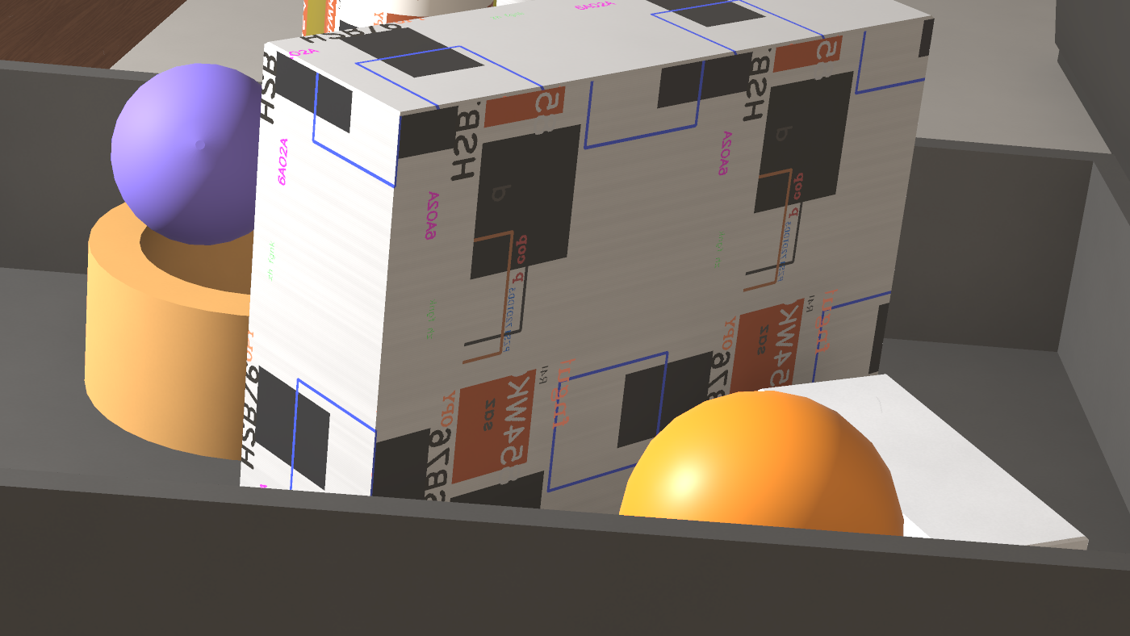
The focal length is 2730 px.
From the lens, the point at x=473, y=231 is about seventy-three centimetres away.
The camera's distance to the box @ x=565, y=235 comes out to seventy-five centimetres.
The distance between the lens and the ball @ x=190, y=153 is eighty-two centimetres.
